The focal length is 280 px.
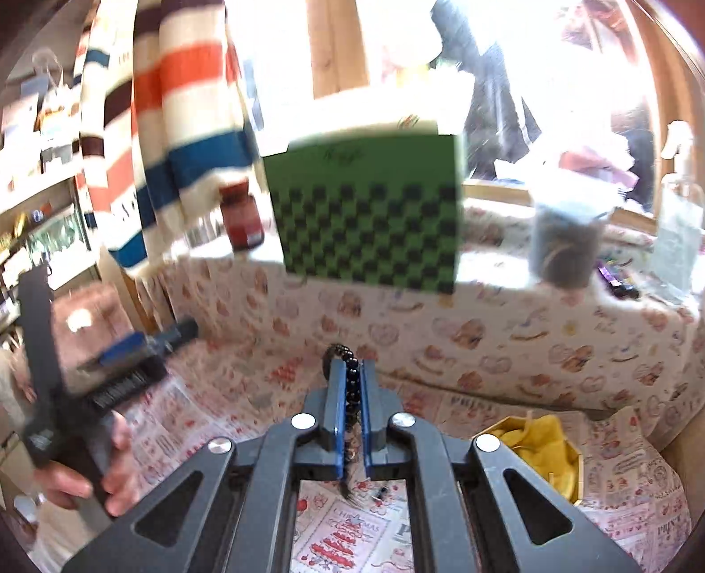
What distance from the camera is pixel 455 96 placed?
537 millimetres

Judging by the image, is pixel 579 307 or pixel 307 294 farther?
pixel 307 294

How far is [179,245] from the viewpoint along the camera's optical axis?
1.393ft

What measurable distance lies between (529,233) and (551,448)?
0.238 metres

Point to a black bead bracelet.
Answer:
[349, 375]

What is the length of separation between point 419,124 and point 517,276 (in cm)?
16.4

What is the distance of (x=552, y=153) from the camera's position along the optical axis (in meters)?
0.278

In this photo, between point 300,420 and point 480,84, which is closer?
point 300,420

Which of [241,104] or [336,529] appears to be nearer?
[336,529]

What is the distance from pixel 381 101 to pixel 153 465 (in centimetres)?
44.9

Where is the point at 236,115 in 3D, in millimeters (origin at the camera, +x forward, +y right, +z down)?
(298, -159, -237)

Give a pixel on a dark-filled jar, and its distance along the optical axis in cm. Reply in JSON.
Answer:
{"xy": [568, 232], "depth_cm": 18.2}

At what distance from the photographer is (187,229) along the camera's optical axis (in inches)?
13.28

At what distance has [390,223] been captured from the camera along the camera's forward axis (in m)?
0.208

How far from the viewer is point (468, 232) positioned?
1.012 ft

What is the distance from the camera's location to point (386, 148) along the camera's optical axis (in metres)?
0.178

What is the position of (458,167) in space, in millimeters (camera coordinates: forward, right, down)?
(165, 72, -82)

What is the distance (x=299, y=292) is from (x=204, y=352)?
0.227 meters

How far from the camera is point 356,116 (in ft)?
0.673
